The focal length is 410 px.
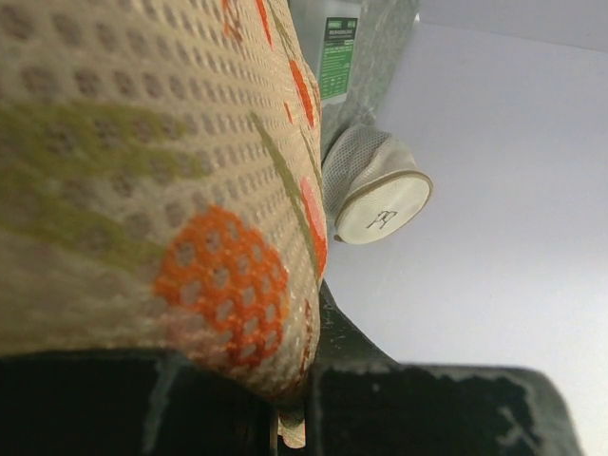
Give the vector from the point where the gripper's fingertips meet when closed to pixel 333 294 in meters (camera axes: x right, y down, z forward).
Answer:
(0.059, 0.106, 0.627)

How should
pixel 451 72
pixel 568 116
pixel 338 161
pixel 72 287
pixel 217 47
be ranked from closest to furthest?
pixel 72 287 < pixel 217 47 < pixel 338 161 < pixel 568 116 < pixel 451 72

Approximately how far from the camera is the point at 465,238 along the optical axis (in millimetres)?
703

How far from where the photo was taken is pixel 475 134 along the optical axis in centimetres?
72.3

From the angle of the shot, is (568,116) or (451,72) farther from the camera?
(451,72)

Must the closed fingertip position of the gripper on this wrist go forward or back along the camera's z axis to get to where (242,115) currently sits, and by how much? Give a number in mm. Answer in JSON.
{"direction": "back", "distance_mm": 78}

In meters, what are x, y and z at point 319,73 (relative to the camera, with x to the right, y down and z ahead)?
(0.016, -0.155, 0.412)

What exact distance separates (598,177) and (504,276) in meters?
0.216

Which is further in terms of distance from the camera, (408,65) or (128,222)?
(408,65)

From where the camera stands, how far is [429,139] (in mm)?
751

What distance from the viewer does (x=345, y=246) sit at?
0.780 metres

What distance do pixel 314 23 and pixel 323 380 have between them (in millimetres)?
410

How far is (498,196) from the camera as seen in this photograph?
27.31 inches

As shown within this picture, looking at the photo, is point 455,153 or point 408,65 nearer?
point 455,153

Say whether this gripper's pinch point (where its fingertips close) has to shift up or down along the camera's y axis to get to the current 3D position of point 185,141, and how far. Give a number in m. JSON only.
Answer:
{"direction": "up", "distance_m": 0.030}

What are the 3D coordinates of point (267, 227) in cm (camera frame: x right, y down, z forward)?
(-0.6, 0.0, 7.1)

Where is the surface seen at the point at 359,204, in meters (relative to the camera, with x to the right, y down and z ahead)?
(0.076, -0.032, 0.559)

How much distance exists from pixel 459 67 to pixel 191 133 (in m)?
0.809

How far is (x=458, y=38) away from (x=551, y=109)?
0.711 feet

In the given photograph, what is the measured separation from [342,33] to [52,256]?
1.437ft

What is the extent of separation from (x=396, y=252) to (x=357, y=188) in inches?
9.23

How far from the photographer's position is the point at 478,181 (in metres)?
0.709

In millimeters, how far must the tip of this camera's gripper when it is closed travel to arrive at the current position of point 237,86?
90

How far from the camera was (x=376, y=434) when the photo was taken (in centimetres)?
3.0

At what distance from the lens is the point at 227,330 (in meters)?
0.058

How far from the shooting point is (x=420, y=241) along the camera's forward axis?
0.731m

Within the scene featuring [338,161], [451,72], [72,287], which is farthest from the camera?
[451,72]
